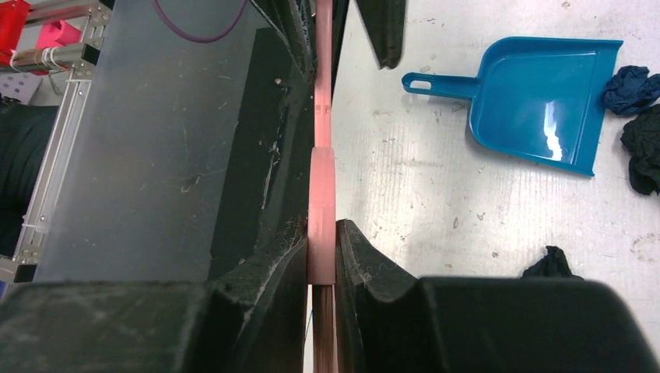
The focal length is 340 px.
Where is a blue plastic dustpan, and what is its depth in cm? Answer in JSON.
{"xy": [535, 89], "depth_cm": 32.7}
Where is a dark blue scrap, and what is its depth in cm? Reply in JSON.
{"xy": [631, 93], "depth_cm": 28.1}
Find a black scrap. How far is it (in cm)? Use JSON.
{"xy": [640, 137], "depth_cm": 26.8}
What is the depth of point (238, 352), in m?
0.046
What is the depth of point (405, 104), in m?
0.380
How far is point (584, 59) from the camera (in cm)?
31.4
